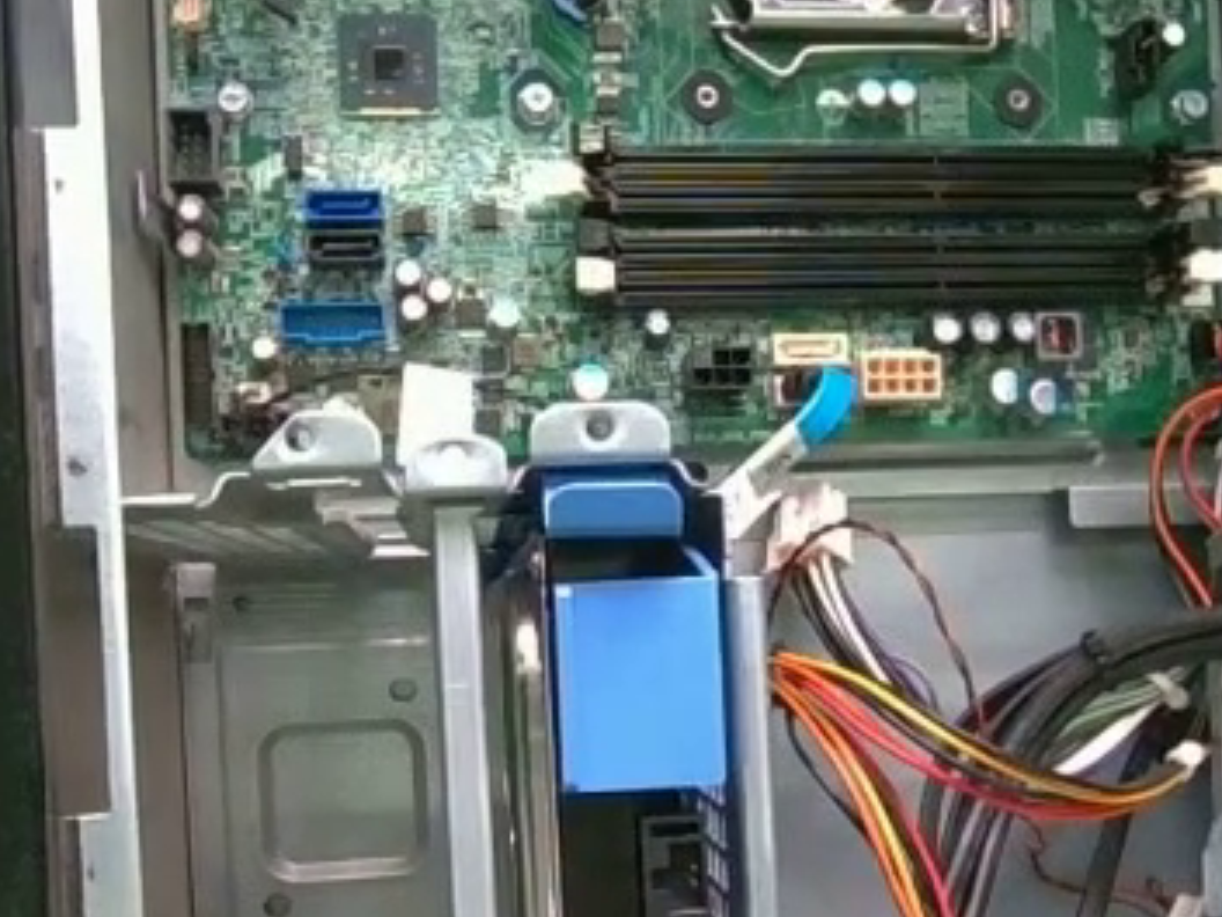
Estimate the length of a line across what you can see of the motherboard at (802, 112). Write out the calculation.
Actual size ~ 24.5 cm
Opposite edges: (164, 112), (1209, 112)
Apparent size = 1209 - 164 = 1045 px
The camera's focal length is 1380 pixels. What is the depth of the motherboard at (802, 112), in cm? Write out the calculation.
Distance from the camera = focal length * actual size / apparent size = 1380 * 24.5 / 1045 = 32.4 cm
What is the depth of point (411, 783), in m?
0.324
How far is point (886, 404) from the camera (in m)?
0.320
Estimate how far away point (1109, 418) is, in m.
0.333
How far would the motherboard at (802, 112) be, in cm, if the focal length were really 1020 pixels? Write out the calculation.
Distance from the camera = focal length * actual size / apparent size = 1020 * 24.5 / 1045 = 23.9 cm
